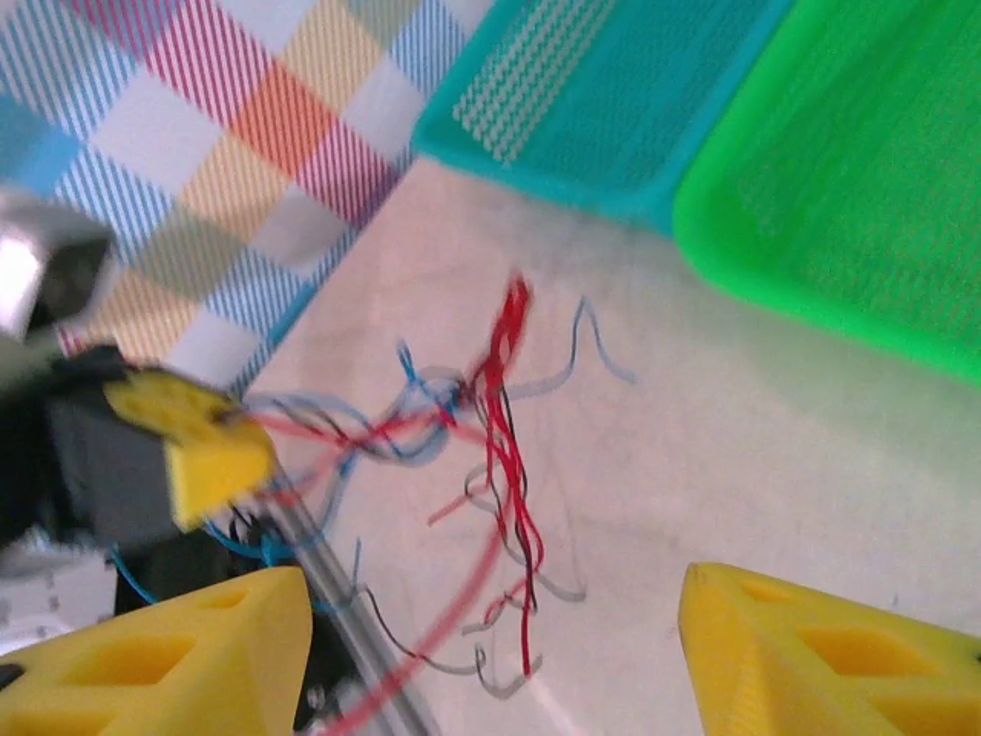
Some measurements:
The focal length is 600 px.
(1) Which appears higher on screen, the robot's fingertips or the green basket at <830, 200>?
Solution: the green basket at <830, 200>
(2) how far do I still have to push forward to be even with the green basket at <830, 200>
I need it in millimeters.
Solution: 326
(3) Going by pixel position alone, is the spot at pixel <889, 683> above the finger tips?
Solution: no
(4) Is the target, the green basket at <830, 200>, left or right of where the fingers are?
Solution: right
